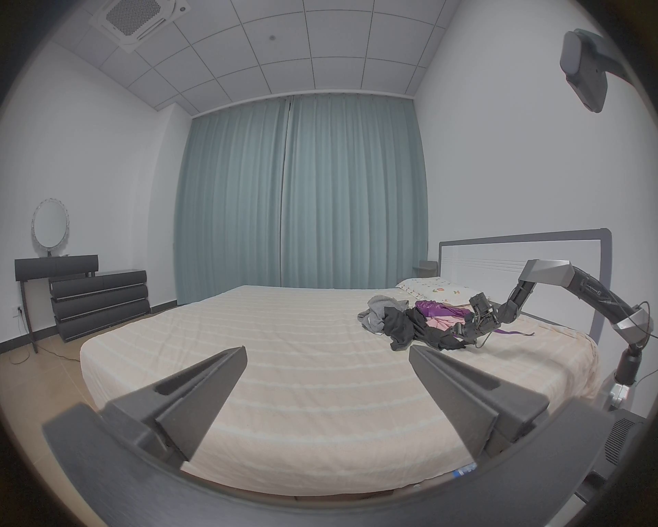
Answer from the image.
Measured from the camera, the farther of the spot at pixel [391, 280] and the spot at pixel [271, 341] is the spot at pixel [391, 280].
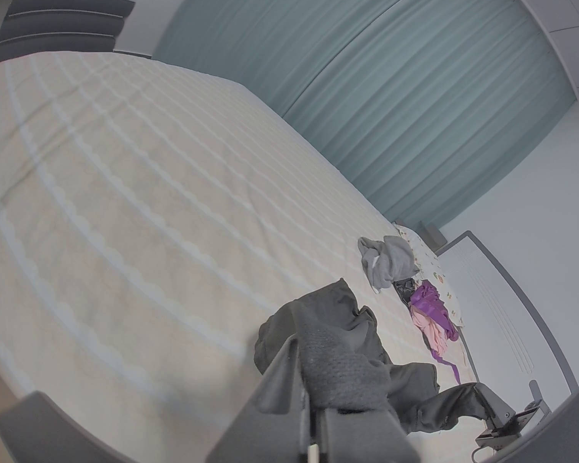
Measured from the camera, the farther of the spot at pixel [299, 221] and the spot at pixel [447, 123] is the spot at pixel [447, 123].
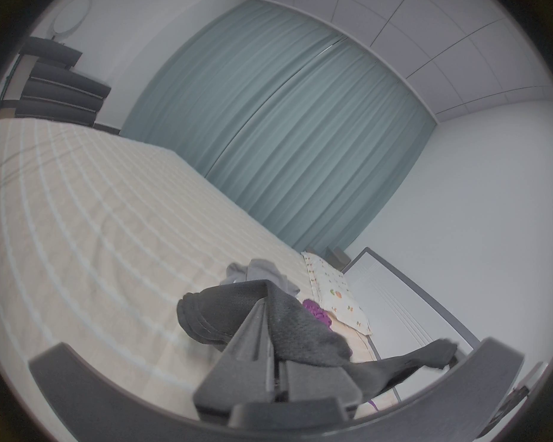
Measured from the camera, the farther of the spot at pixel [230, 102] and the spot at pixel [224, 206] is the spot at pixel [230, 102].
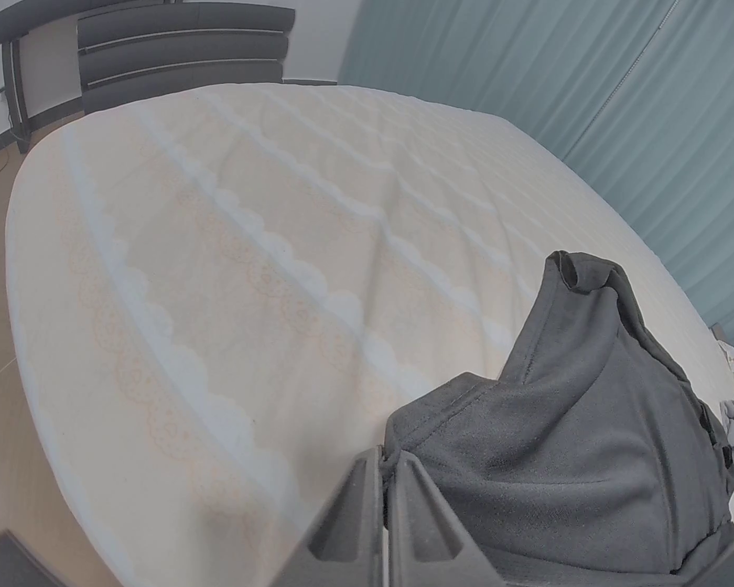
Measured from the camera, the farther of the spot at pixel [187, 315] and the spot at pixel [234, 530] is the spot at pixel [187, 315].
